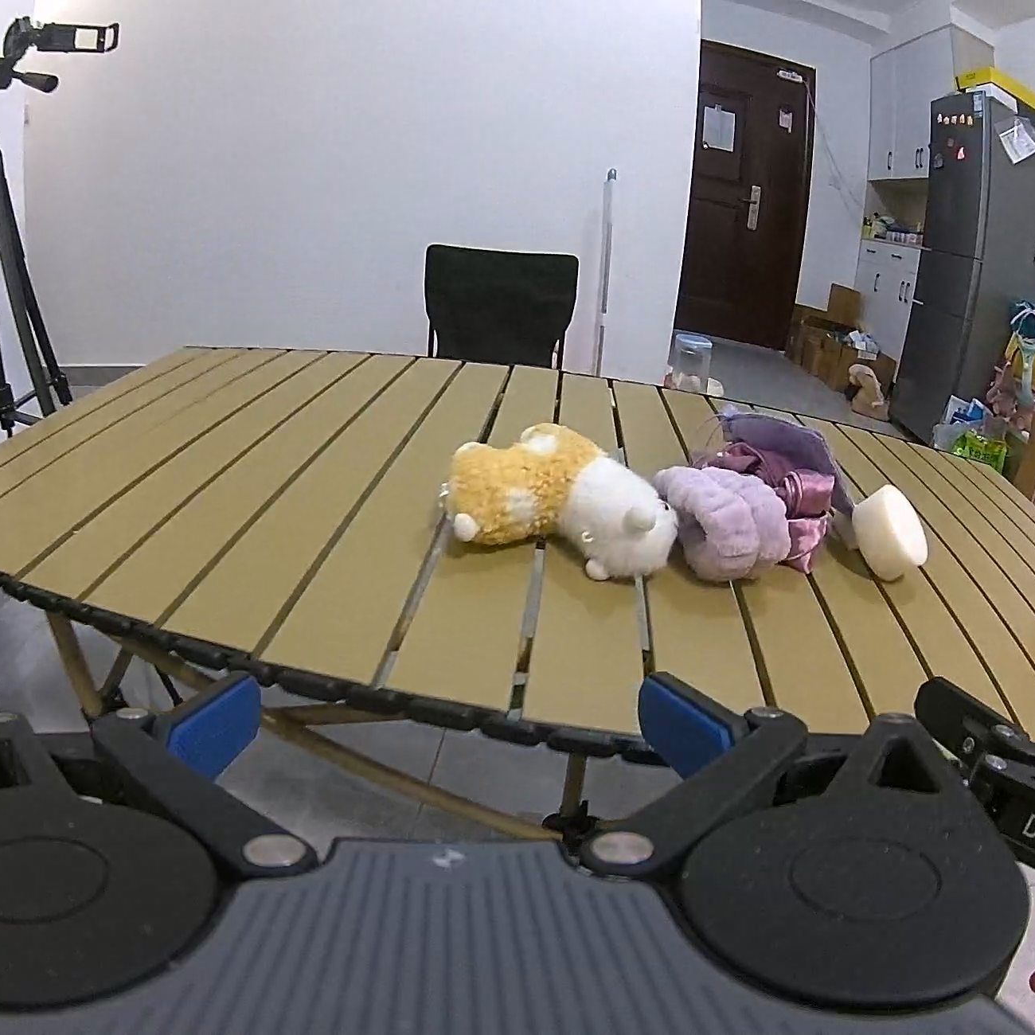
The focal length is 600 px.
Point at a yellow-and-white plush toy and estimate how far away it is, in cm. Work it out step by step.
Location: (548, 483)
Endpoints: (451, 466), (676, 530)
Apparent span = sqrt((676 - 451)**2 + (530 - 466)**2) = 234 px
Real span ~ 13.2 cm
Depth = focal length * real span / apparent span = 600 * 13.2 / 234 = 33.8 cm
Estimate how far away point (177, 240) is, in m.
1.872
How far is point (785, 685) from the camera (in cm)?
25.4
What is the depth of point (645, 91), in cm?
136.9
